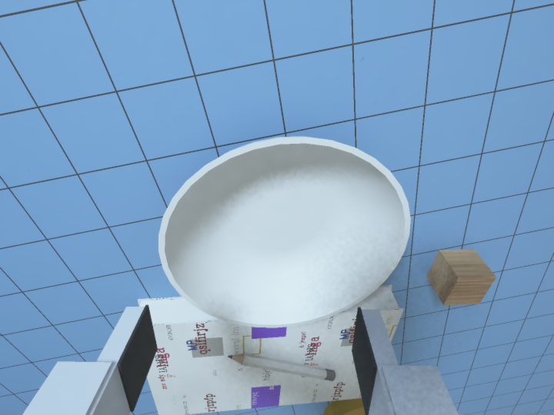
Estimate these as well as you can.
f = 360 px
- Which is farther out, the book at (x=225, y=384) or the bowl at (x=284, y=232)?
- the book
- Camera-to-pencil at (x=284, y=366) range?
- approx. 26.9 centimeters
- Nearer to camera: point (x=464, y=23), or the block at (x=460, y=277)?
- point (x=464, y=23)
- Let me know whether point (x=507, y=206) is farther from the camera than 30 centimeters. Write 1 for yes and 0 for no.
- 0
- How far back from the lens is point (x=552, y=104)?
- approx. 19.6 centimeters
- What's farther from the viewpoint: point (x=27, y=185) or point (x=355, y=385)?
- point (x=355, y=385)
